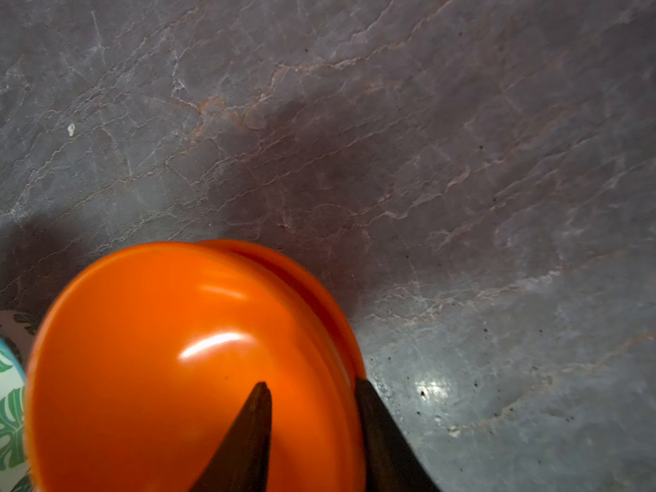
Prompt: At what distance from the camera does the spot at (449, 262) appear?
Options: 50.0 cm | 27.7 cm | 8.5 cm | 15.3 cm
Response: 15.3 cm

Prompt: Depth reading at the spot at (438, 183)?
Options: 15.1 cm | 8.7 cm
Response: 15.1 cm

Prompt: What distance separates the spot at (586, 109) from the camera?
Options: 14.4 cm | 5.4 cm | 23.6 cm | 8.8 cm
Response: 14.4 cm

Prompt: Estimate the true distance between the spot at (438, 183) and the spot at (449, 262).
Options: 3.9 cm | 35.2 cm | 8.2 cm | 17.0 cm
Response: 3.9 cm

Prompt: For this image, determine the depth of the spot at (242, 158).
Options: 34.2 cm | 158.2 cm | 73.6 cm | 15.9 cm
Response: 15.9 cm

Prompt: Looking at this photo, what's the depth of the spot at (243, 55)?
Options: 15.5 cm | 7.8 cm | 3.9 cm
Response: 15.5 cm

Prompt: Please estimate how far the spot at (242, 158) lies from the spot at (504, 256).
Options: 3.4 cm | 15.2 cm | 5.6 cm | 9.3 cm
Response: 15.2 cm

